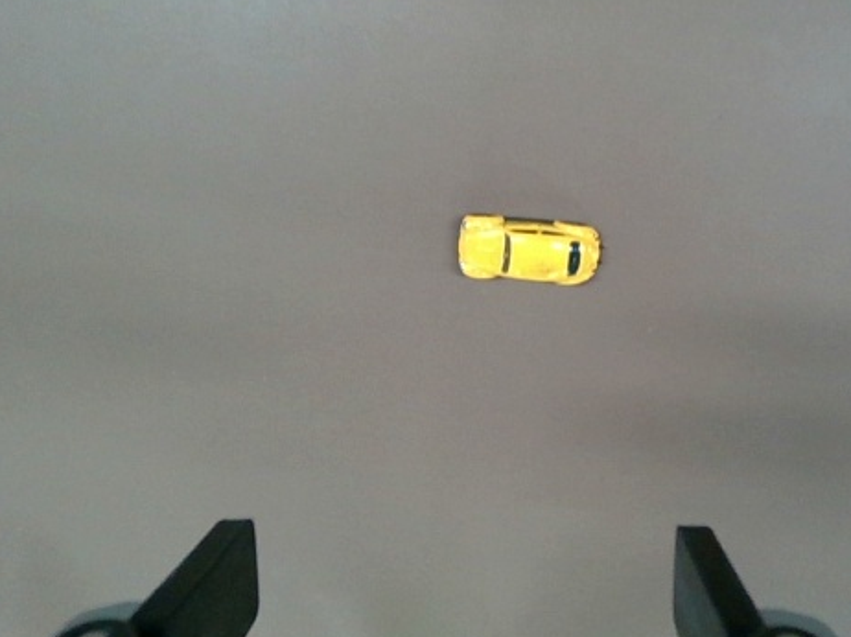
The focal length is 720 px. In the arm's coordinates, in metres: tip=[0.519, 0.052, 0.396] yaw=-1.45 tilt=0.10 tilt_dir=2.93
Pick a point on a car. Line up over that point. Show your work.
Car: at (529, 247)
Spot straight below the gripper: (514, 259)
Error right in the picture ≈ 0.011 m
Error up in the picture ≈ 0.009 m
Picture right, in the arm's axes = (cos(yaw), sin(yaw)) = (cos(-1.45), sin(-1.45)) = (0.121, -0.993)
Picture up, in the arm's axes = (-sin(yaw), cos(yaw)) = (0.993, 0.121)
Move = error right * picture right + error up * picture up = 0.011 * (0.121, -0.993) + 0.009 * (0.993, 0.121) = (0.010, -0.010) m
Goal = tip + move = (0.519, 0.052) + (0.010, -0.010) = (0.529, 0.042) m
Distance to move = sqrt(0.010^2 + (-0.010)^2) = 0.014 m
Lined up to begin with (within 0.02 m)? 0.014 < 0.02, so yes
